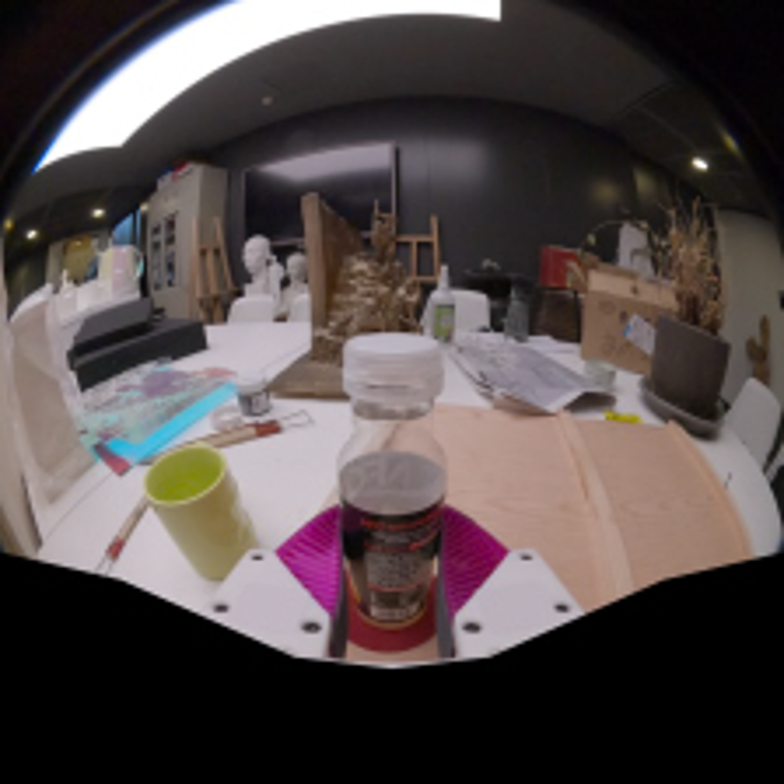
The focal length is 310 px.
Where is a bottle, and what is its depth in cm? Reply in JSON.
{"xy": [390, 470], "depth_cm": 10.1}
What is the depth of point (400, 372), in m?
0.091
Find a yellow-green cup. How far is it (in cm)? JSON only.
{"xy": [208, 526], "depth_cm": 17.5}
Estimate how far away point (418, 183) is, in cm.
207.1
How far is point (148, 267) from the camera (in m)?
2.212
